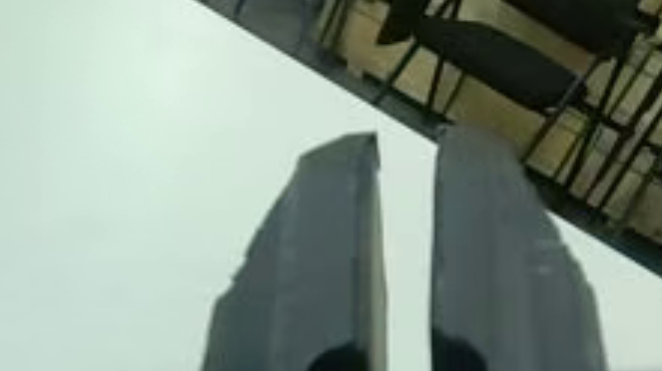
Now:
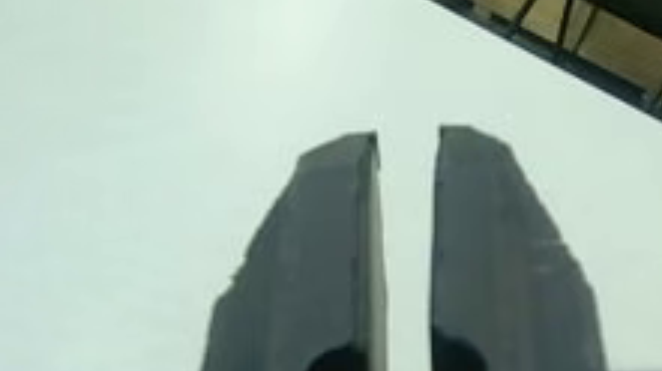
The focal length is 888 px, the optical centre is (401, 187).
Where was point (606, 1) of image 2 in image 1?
[474, 68]
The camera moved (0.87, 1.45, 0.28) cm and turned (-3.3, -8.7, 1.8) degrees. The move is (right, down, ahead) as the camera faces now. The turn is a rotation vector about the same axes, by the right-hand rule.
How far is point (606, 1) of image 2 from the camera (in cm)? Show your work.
Same point in image 1: (474, 68)
Lens distortion: small
Corrected for the turn = (474, 68) rotated by (3.3, 8.7, -1.8) degrees = (609, 7)
Parallax in y = 7 - 1 = 6 px, too small to triangulate
Depth by eye ≈ 217.1 cm
